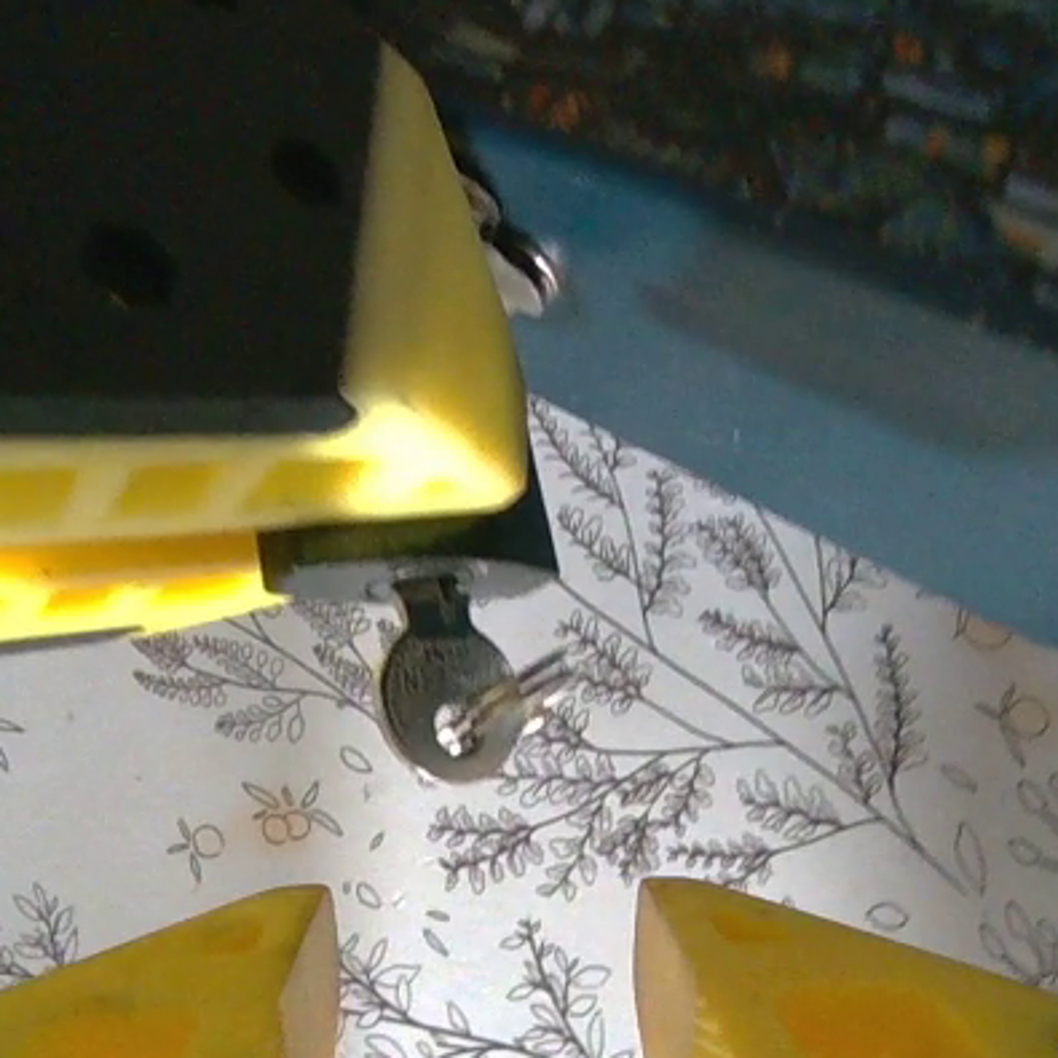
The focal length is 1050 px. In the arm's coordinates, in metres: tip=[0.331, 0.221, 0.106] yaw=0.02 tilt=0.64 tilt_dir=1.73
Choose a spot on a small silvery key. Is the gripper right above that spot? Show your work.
Small silvery key: at (445, 692)
Spot straight below the gripper: (533, 837)
Gap right in the picture ~ -0.005 m
Gap up in the picture ~ 0.021 m
Picture right, in the arm's axes = (cos(yaw), sin(yaw)) = (cos(0.02), sin(0.02)) = (1.000, 0.020)
Picture up, in the arm's axes = (-sin(yaw), cos(yaw)) = (-0.020, 1.000)
Move = gap right * picture right + gap up * picture up = -0.005 * (1.000, 0.020) + 0.021 * (-0.020, 1.000) = (-0.005, 0.021) m
New position = tip + move = (0.331, 0.221) + (-0.005, 0.021) = (0.326, 0.242) m
Length of the move = sqrt((-0.005)**2 + 0.021**2) = 0.022 m
Lined up (within 0.02 m)? 0.022 >= 0.02, so no
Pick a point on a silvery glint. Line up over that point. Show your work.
Silvery glint: at (520, 263)
Spot straight below the gripper: (533, 837)
Gap right in the picture ~ 0.004 m
Gap up in the picture ~ 0.066 m
Picture right, in the arm's axes = (cos(yaw), sin(yaw)) = (cos(0.02), sin(0.02)) = (1.000, 0.020)
Picture up, in the arm's axes = (-sin(yaw), cos(yaw)) = (-0.020, 1.000)
Move = gap right * picture right + gap up * picture up = 0.004 * (1.000, 0.020) + 0.066 * (-0.020, 1.000) = (0.003, 0.066) m
New position = tip + move = (0.331, 0.221) + (0.003, 0.066) = (0.334, 0.287) m
Length of the move = sqrt(0.003**2 + 0.066**2) = 0.066 m
Lined up before the move (within 0.02 m)? 0.066 >= 0.02, so no
